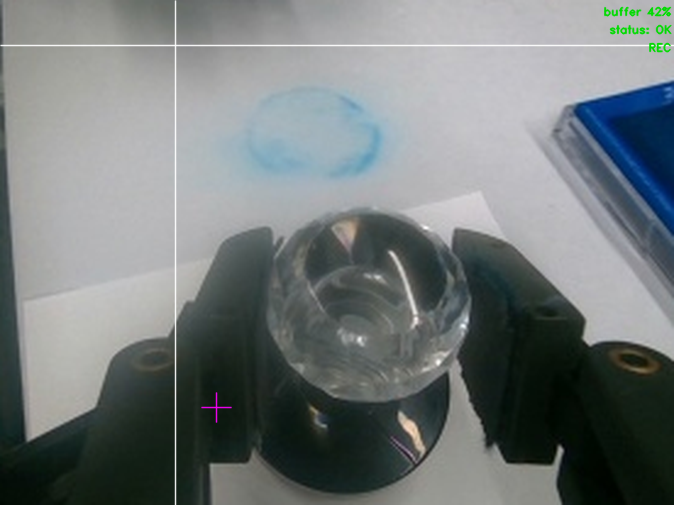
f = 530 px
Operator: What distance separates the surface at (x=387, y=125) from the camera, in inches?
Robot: 7.8
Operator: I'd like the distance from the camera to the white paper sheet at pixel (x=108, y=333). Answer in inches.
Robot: 5.8
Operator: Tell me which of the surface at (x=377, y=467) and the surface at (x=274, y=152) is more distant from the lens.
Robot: surface at (x=274, y=152)
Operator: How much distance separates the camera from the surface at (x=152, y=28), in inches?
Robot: 8.8
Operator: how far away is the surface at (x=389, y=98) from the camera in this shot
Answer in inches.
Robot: 8.1
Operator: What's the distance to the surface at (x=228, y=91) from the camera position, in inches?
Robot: 8.0
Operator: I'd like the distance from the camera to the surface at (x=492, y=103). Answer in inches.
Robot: 8.2
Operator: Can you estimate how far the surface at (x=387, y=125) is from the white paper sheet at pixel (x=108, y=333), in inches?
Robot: 4.7
